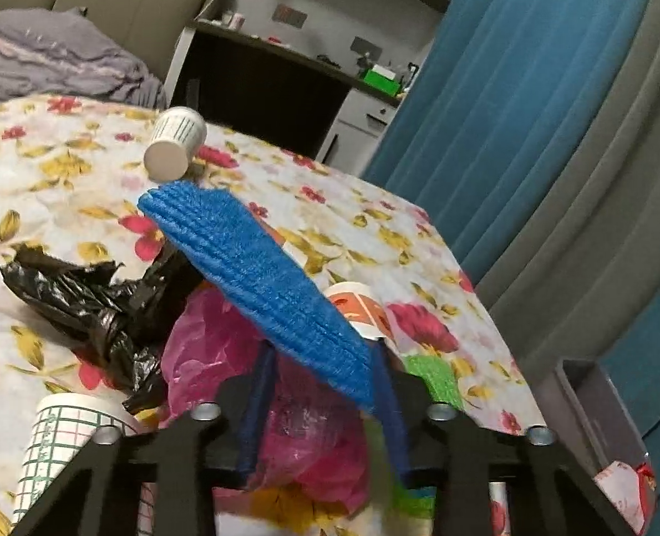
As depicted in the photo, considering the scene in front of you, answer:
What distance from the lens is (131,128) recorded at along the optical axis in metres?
0.396

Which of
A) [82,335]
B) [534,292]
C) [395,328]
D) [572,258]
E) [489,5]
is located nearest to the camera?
[82,335]

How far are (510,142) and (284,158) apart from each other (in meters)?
0.523

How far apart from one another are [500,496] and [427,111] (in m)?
1.150

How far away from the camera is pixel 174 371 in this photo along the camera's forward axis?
12.2cm

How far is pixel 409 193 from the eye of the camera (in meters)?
1.054

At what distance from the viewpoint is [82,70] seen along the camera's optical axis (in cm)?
85.7

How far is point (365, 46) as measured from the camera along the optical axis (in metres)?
1.597

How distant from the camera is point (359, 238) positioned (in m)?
0.431

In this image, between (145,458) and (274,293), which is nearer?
(145,458)

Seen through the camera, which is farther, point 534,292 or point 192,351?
point 534,292

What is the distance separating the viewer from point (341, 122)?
131.2 cm

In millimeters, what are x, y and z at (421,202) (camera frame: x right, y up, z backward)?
(273, 196, -968)

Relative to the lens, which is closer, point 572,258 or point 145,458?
point 145,458

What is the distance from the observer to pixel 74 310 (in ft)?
0.473

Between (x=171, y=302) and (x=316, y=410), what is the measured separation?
3.46 inches

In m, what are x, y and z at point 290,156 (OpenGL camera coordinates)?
(-0.069, 0.194, -0.565)

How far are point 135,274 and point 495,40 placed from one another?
1.108m

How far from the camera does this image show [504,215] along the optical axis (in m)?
0.614

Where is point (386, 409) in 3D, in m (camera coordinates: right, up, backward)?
(0.016, -0.041, -0.090)

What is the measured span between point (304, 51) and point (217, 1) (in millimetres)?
566

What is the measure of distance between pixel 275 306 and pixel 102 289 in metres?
0.114

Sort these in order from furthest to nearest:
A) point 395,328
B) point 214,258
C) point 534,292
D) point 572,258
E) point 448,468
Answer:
1. point 534,292
2. point 572,258
3. point 395,328
4. point 214,258
5. point 448,468
